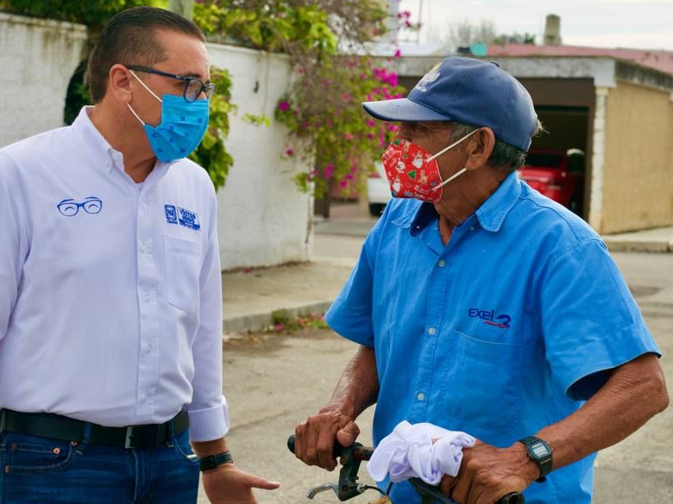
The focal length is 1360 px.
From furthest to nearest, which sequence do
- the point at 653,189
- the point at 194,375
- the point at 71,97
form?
the point at 653,189, the point at 71,97, the point at 194,375

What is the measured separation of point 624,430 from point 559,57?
83.0 ft

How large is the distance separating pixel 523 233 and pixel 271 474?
4.34m

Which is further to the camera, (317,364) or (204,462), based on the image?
(317,364)

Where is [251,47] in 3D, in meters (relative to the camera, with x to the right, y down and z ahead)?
(-0.98, -2.37, 15.77)

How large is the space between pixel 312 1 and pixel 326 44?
2.20ft

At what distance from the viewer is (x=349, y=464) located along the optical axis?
3041 millimetres

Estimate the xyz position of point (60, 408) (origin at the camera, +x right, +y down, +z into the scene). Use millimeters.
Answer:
(-579, 330, 2841)

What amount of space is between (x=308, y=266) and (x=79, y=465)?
46.0 ft

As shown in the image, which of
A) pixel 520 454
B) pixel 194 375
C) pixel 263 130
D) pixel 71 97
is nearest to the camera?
pixel 520 454

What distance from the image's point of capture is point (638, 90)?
28456 millimetres

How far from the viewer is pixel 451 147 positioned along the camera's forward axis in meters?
2.94

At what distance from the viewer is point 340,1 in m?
16.2

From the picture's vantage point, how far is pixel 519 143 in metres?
2.97

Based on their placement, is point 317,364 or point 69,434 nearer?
point 69,434

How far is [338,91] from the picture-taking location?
624 inches

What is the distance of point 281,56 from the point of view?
16.1 m

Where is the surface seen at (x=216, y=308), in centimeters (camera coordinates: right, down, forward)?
(-29, 14, 330)

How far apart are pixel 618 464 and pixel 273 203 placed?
935cm

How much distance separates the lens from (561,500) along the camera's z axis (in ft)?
9.49

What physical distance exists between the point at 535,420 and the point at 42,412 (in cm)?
104

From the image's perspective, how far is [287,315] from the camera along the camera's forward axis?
1270 centimetres

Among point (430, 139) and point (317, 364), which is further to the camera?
point (317, 364)
